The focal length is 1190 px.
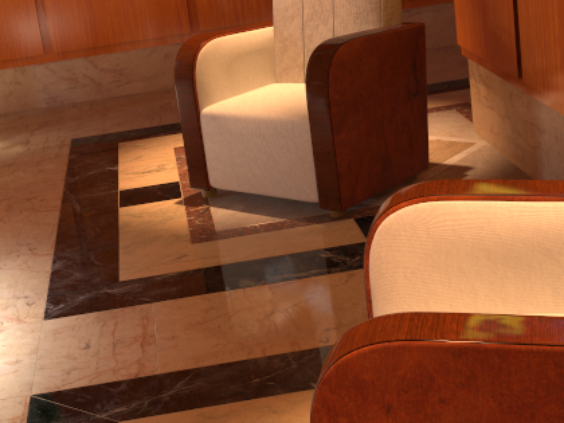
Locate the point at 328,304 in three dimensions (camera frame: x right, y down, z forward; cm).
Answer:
(13, 26, 337)

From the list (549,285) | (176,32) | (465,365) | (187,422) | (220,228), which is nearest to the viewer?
(465,365)

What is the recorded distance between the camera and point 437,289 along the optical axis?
2.29m

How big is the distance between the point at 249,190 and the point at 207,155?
0.73ft

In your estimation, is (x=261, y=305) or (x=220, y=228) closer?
(x=261, y=305)

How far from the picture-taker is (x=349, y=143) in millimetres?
3987

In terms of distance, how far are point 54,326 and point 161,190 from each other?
4.26 ft

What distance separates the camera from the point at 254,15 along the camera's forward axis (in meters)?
6.46

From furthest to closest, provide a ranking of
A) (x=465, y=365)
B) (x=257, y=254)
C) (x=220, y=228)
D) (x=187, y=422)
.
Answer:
(x=220, y=228)
(x=257, y=254)
(x=187, y=422)
(x=465, y=365)

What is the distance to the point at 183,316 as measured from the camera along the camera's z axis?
3411 mm

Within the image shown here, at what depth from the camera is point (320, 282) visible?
11.6 ft

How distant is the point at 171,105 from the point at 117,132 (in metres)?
0.50

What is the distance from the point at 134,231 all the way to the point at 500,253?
2176 mm

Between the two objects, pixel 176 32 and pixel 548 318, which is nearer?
pixel 548 318

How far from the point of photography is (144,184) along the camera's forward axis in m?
4.77

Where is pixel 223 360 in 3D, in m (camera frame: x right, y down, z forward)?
(-0.15, 0.39, 3.09)

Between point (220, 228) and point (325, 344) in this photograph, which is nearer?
point (325, 344)

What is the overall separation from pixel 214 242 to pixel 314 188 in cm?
39

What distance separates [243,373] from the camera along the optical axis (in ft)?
9.85

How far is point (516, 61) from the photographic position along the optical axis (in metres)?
4.06

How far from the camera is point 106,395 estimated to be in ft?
9.78

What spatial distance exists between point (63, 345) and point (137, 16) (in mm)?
3388

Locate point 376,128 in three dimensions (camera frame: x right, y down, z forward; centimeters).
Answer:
(32, -29, 409)
